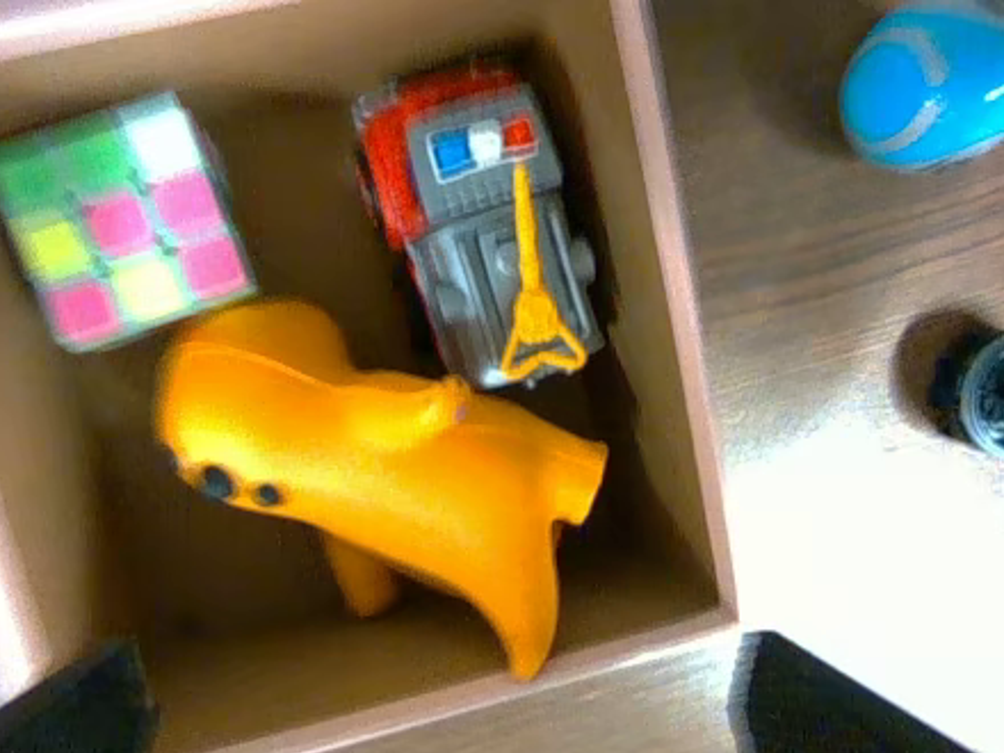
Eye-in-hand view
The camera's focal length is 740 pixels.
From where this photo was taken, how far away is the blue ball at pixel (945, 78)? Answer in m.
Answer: About 0.246 m from the camera.
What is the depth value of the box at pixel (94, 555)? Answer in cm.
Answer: That's 24.0 cm.
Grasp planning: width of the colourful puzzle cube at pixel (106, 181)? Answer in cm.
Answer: Approximately 6.2 cm.
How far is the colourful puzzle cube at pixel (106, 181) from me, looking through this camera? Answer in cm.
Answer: The camera is 21.2 cm from the colourful puzzle cube at pixel (106, 181).
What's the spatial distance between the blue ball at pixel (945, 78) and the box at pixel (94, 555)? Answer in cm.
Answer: Roughly 32.3 cm.
